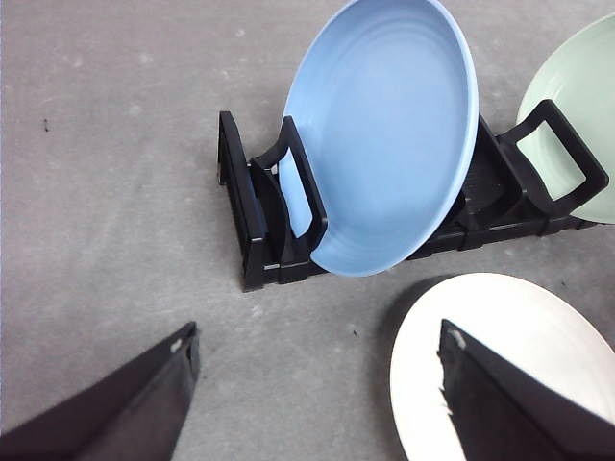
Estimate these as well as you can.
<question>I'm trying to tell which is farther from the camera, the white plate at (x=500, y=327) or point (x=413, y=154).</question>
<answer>The white plate at (x=500, y=327) sits farther back.</answer>
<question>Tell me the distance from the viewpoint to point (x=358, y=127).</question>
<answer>Estimated at 34.8 centimetres.</answer>
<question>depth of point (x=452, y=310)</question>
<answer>36.4 centimetres or so.</answer>
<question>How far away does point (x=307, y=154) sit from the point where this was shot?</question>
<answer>It's roughly 38.7 centimetres from the lens.</answer>
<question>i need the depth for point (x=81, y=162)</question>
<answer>About 38.1 centimetres.</answer>
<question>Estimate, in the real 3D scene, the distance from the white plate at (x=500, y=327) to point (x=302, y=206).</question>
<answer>About 19.9 centimetres apart.</answer>
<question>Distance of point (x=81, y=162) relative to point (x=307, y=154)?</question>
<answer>19.7 centimetres or so.</answer>
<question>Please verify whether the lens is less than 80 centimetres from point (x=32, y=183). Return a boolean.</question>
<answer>True</answer>
